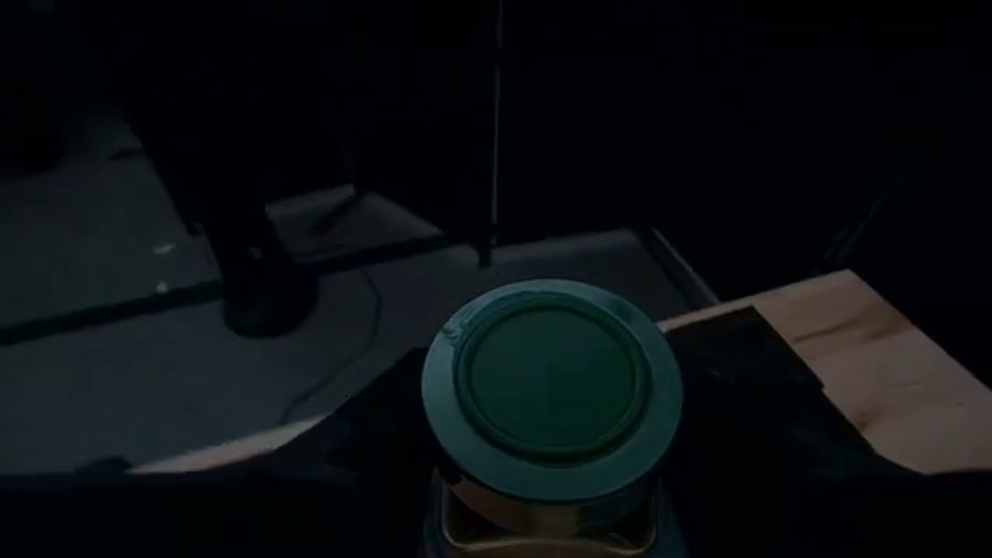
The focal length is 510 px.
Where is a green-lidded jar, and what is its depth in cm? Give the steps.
Position in the image: (552, 386)
Endpoints: (426, 410), (681, 394)
Size in pixels = √((681 - 426)² + (410 - 394)²) = 256 px
True size ≈ 4.0 cm
Distance from the camera = focal length · true size / size in pixels = 510 · 4.0 / 256 = 8.0 cm
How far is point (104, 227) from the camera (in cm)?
164.5
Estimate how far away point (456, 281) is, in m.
1.500
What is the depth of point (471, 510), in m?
0.082
